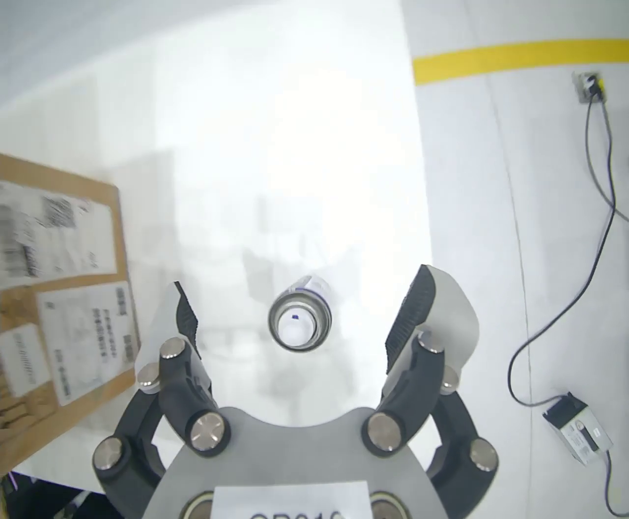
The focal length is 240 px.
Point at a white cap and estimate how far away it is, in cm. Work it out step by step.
Position in the image: (296, 327)
Edges: (296, 307), (296, 347)
Apparent span = 347 - 307 = 40 px
Actual span ~ 2.4 cm
Distance = focal length * actual span / apparent span = 240 * 2.4 / 40 = 14.4 cm
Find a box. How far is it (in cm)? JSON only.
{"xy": [69, 329], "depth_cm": 20.8}
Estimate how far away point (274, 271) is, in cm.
25.1
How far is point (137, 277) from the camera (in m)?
0.27
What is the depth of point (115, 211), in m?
0.26
